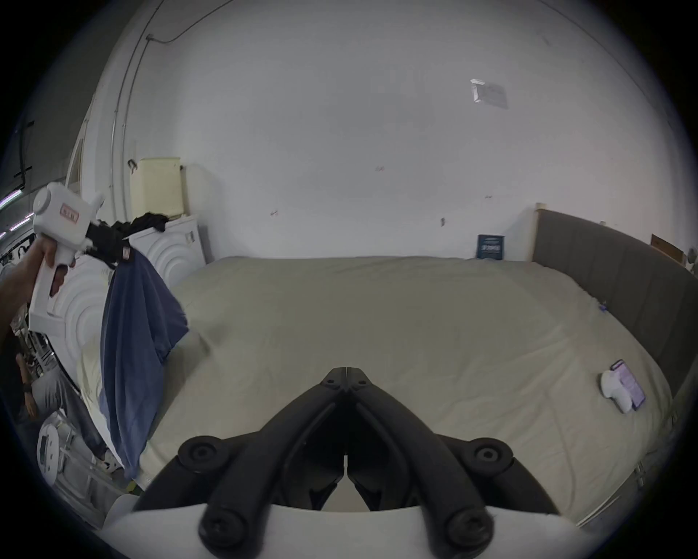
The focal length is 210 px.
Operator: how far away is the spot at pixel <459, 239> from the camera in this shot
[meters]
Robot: 1.029
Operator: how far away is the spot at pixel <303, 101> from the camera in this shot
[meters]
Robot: 0.872
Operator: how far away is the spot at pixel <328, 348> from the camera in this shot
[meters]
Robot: 0.446
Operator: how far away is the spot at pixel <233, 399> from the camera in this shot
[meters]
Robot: 0.307
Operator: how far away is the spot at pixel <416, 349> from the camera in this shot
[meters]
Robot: 0.420
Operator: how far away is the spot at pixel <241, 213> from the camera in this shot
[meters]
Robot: 1.206
